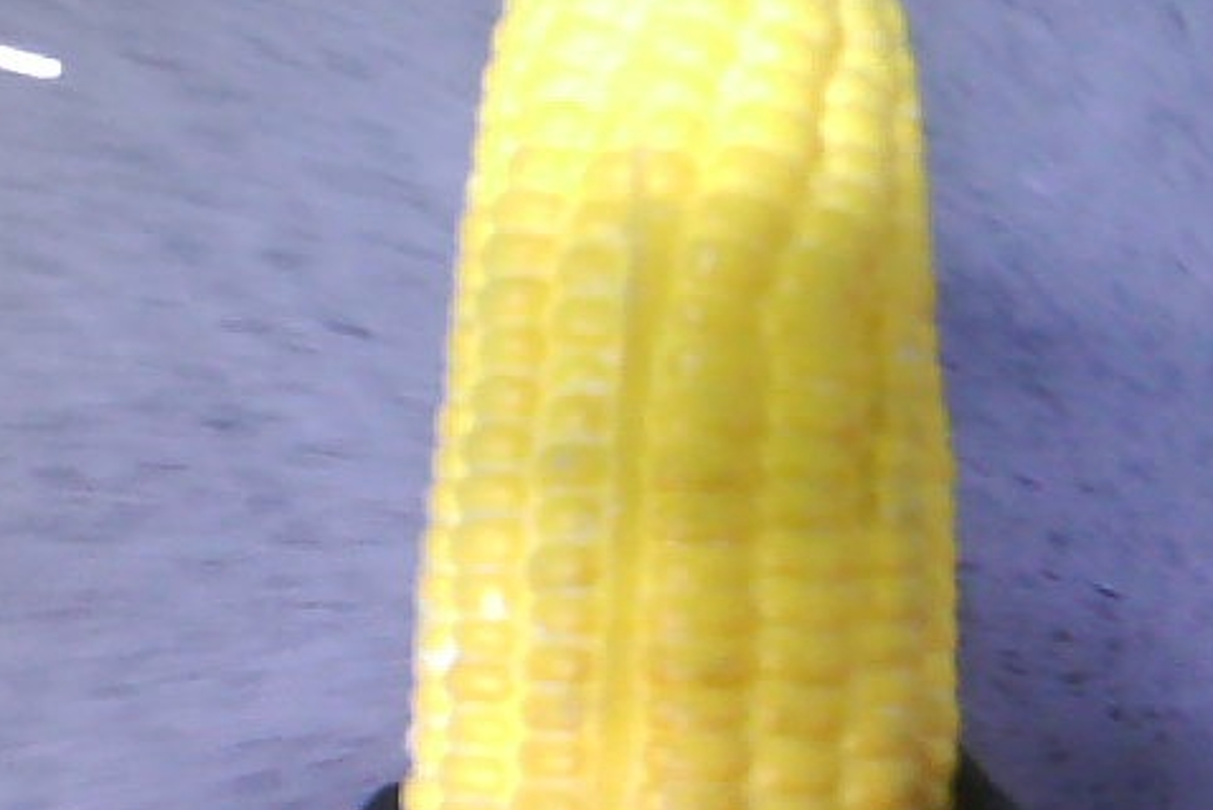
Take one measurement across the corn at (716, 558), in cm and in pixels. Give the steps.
Physical size: about 4.6 cm
Endpoints: (425, 558), (955, 558)
Size in pixels = 955 - 425 = 530 px
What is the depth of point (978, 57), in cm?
22.2
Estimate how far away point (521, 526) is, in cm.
9.8
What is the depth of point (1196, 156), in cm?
22.4
